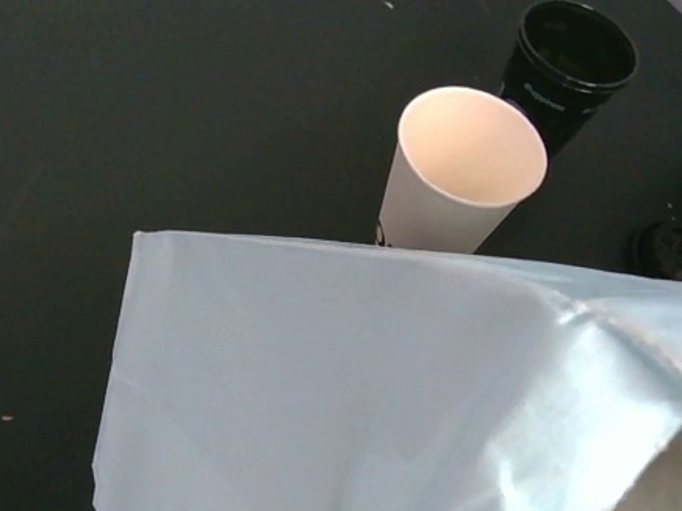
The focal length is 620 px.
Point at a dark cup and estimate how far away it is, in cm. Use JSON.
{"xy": [573, 57], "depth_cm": 46.8}
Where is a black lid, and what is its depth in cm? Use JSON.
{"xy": [667, 249], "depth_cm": 46.7}
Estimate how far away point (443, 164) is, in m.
0.399
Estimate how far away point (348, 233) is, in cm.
44.1
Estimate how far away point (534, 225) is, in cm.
47.6
